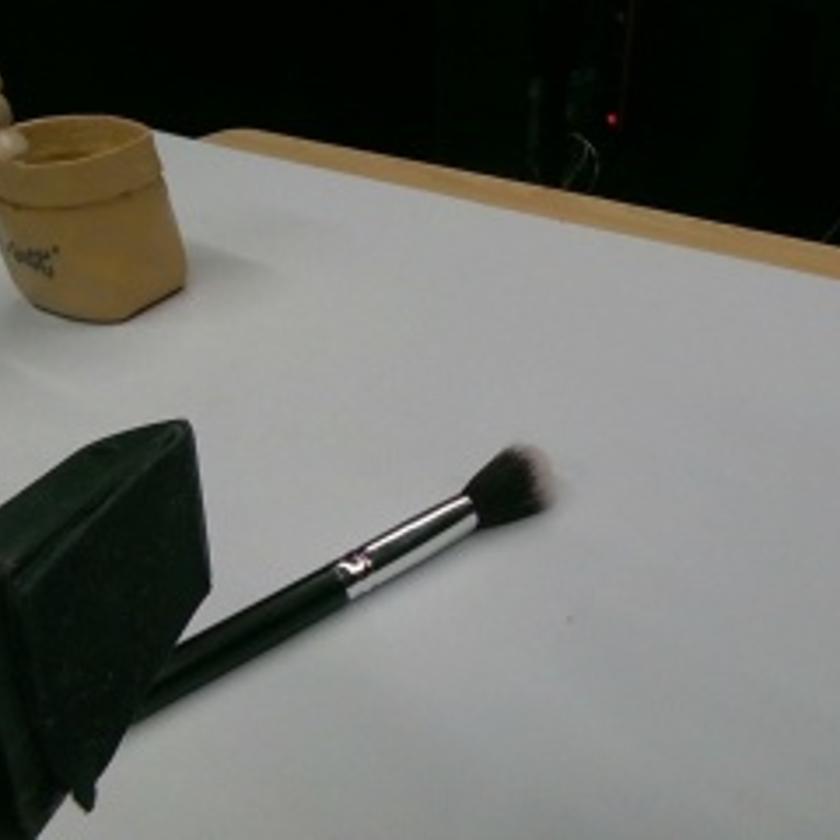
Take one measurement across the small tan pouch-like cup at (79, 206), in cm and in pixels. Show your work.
True size ~ 10.0 cm
Edges: (55, 117), (110, 320)
Size in pixels = sqrt((110 - 55)**2 + (320 - 117)**2) = 210 px
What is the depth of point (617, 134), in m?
1.948
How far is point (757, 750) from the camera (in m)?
0.180
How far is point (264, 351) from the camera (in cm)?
33.5
